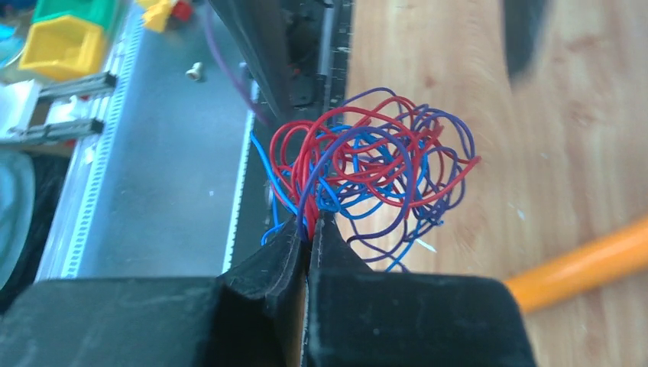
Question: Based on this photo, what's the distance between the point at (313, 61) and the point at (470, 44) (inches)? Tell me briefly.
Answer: Around 8.8 inches, point to point.

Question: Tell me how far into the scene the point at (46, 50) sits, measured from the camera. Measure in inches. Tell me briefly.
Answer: The point at (46, 50) sits about 31.5 inches away.

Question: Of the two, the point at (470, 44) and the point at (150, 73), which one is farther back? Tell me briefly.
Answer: That would be the point at (150, 73).

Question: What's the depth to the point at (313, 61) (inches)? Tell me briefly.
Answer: The depth is 20.1 inches.

